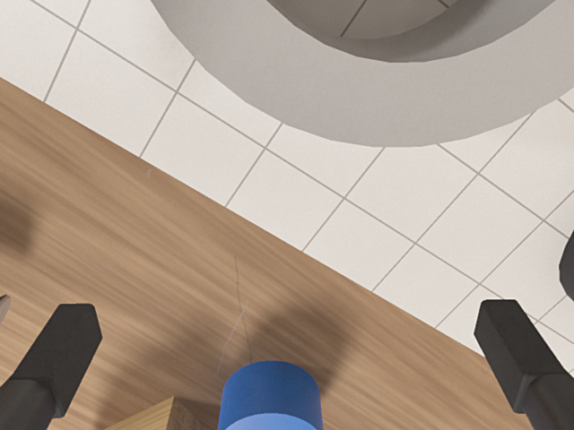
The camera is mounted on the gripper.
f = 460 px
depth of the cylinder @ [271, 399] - 6.7 in.
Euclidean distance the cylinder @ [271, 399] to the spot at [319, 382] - 1.2 in.
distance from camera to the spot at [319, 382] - 7.6 in.
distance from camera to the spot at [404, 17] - 5.2 in.
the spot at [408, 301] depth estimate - 6.9 in.
